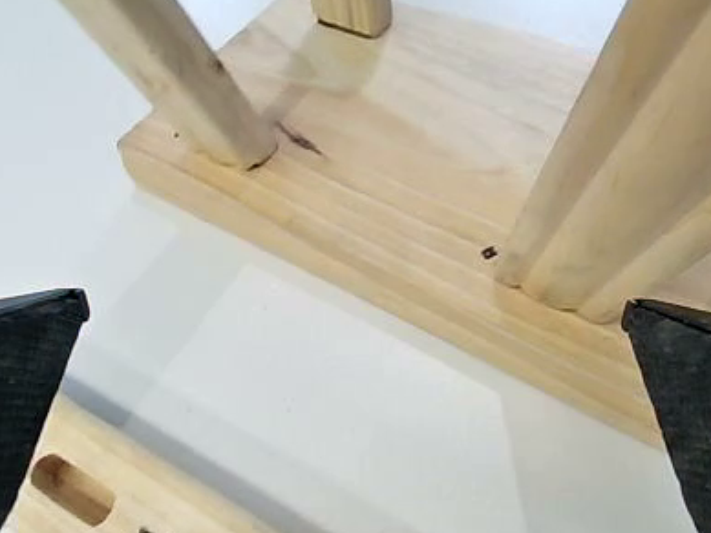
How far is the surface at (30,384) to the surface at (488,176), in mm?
I get 165 mm.
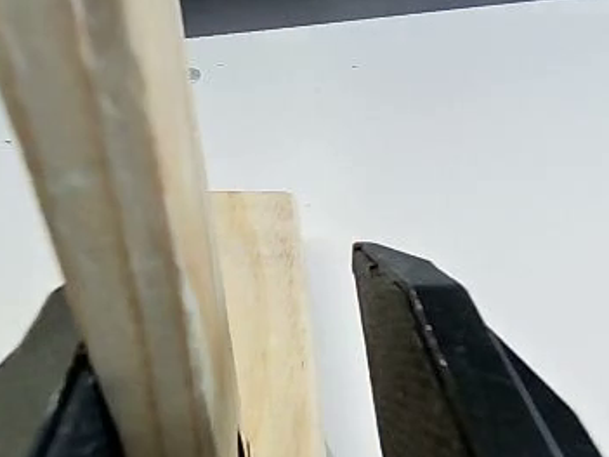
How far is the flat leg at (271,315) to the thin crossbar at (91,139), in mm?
I get 87 mm.
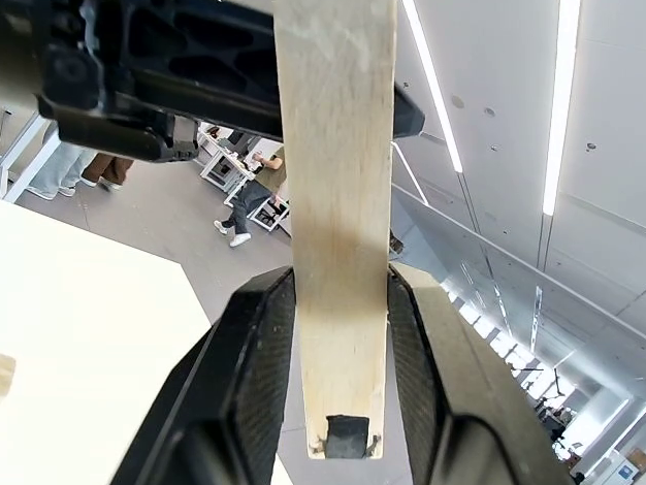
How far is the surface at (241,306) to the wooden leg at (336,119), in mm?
I get 54 mm.
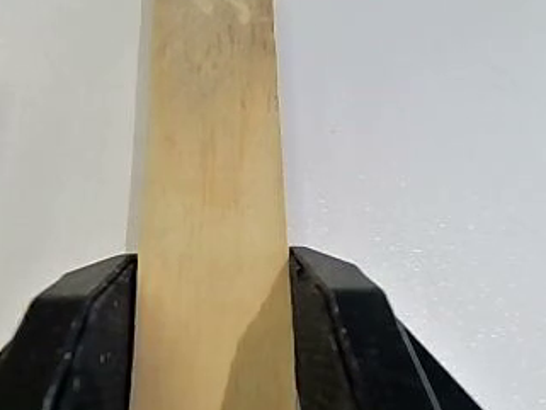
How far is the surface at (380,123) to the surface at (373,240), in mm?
I get 31 mm.
